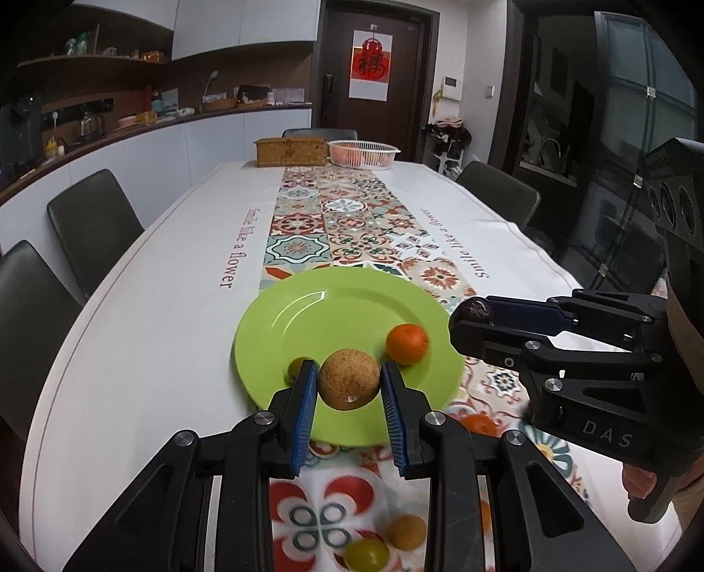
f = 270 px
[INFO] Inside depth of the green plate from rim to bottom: 1.6 cm
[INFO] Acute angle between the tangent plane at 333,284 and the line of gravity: 71 deg
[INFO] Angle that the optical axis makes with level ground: 37 deg
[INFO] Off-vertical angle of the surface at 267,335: 67 deg
